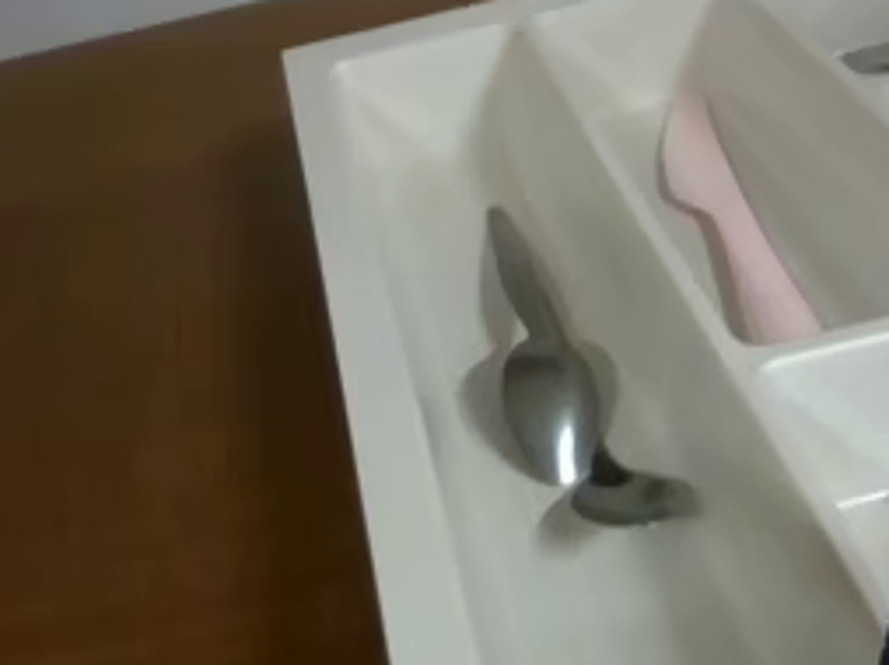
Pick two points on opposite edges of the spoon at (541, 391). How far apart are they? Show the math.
Actual size ~ 2.9 cm
Edges: (506, 415), (588, 361)
Size in the image = sqrt((588 - 506)**2 + (415 - 361)**2) = 98 px
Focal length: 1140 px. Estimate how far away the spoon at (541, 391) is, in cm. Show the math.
Distance = focal length * actual size / size in the image = 1140 * 2.9 / 98 = 33.7 cm
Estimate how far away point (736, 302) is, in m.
0.348
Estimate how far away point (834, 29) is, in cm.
44.7
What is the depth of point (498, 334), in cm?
36.0
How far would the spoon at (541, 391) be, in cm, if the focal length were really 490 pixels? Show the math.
Distance = focal length * actual size / size in the image = 490 * 2.9 / 98 = 14.5 cm
